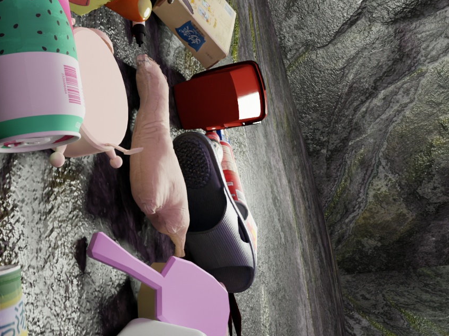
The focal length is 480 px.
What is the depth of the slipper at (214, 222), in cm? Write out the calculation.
Edges: (209, 138), (229, 292)
True size across the line of sight ~ 24.0 cm
Size in pixels = sqrt((229 - 209)**2 + (292 - 138)**2) = 155 px
Distance = focal length * true size / size in pixels = 480 * 24.0 / 155 = 74.3 cm
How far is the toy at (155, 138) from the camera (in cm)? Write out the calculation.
Edges: (139, 54), (174, 256)
True size across the line of sight ~ 29.0 cm
Size in pixels = sqrt((174 - 139)**2 + (256 - 54)**2) = 205 px
Distance = focal length * true size / size in pixels = 480 * 29.0 / 205 = 67.9 cm
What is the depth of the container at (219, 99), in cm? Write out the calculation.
Edges: (175, 106), (265, 88)
True size across the line of sight ~ 17.3 cm
Size in pixels = sqrt((265 - 175)**2 + (106 - 88)**2) = 92 px
Distance = focal length * true size / size in pixels = 480 * 17.3 / 92 = 90.3 cm
